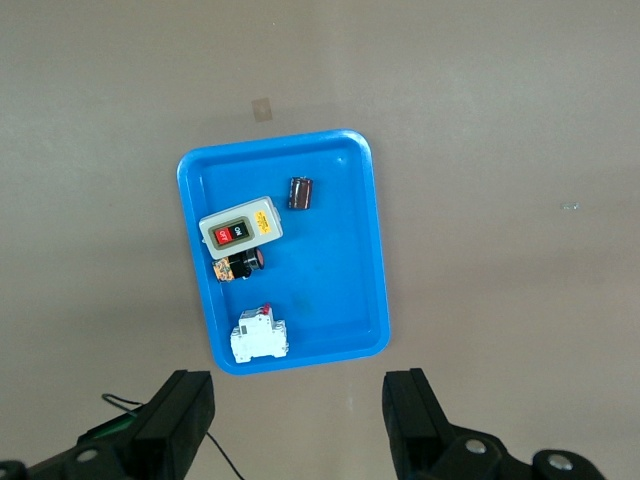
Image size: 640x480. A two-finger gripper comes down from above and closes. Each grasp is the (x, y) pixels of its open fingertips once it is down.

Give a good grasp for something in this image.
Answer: [[283, 191], [318, 194]]

